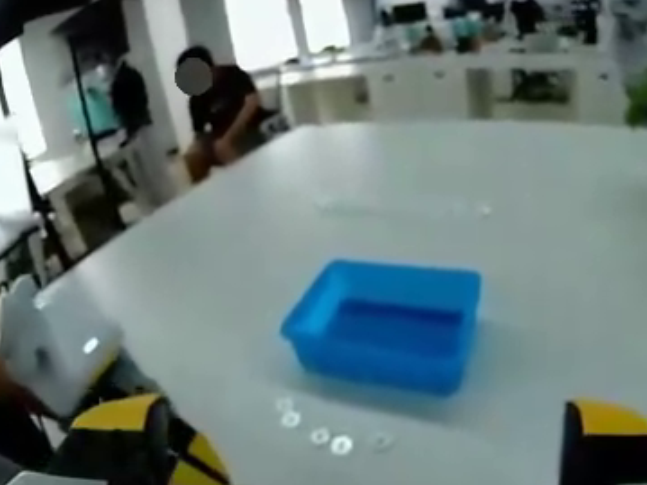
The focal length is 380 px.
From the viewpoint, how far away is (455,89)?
2361mm

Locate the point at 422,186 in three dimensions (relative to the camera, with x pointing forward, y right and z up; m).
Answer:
(0.684, 0.183, 0.103)

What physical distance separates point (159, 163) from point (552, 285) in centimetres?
242.7

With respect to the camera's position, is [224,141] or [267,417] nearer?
[267,417]

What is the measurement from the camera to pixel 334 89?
3.349 metres

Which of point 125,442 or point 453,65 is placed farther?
point 453,65

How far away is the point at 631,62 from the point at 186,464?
2588 millimetres

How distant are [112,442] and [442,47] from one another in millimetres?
5411

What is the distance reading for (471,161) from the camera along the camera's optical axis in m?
0.741

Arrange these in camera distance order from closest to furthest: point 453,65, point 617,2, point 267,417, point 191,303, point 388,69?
point 267,417 < point 191,303 < point 453,65 < point 388,69 < point 617,2

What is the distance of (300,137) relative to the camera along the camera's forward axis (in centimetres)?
117.6

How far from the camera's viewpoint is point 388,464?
0.262 metres

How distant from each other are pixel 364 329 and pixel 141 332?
0.303 m

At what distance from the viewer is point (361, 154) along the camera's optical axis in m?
0.913

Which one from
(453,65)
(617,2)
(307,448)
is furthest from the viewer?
(617,2)

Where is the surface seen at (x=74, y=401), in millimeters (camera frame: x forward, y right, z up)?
(172, -145, -93)

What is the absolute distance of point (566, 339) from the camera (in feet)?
1.026

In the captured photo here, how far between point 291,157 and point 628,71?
2090 millimetres

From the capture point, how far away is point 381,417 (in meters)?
0.303

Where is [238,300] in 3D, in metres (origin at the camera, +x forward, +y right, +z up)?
(0.498, -0.114, -0.078)

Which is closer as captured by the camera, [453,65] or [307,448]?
[307,448]

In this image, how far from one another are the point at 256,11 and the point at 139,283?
16.475ft

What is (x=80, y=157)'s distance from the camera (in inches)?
88.75
